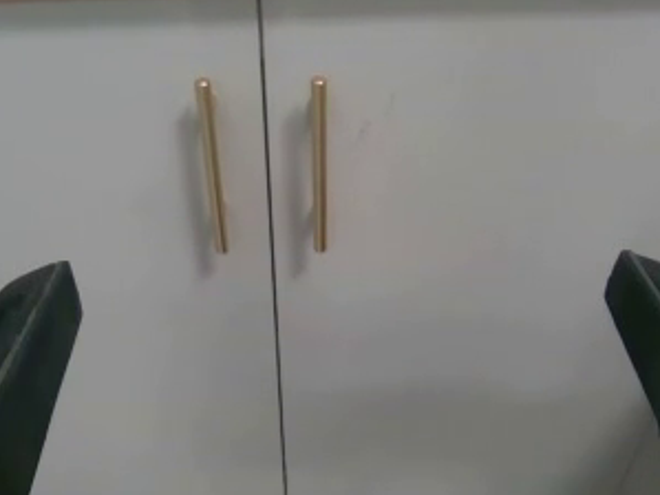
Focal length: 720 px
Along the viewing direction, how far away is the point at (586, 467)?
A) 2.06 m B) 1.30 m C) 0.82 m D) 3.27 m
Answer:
C) 0.82 m
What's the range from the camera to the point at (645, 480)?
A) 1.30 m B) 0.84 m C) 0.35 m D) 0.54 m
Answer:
B) 0.84 m
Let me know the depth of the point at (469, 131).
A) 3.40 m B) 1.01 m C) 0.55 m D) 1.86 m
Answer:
C) 0.55 m
